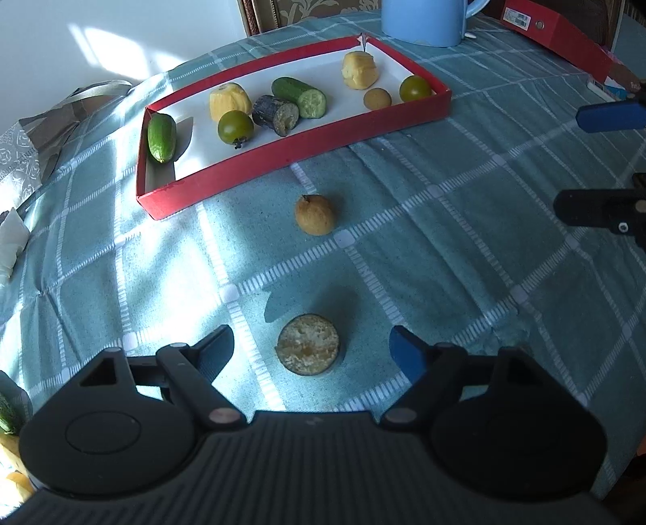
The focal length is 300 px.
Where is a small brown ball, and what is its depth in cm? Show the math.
Pixel: (315, 214)
Edge pixels: (314, 194), (314, 235)
Apparent span = 235 - 194 = 41 px
Actual span ≈ 2.8 cm
Depth = focal length * actual span / apparent span = 300 * 2.8 / 41 = 20.5 cm
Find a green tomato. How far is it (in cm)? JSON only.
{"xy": [236, 124], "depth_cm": 25.7}
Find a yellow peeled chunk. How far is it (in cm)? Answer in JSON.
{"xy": [227, 97], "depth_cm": 27.4}
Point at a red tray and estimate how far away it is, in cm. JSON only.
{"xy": [160, 199], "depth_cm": 22.6}
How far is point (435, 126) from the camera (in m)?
0.271
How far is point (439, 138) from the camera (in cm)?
26.2
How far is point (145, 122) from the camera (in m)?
0.293
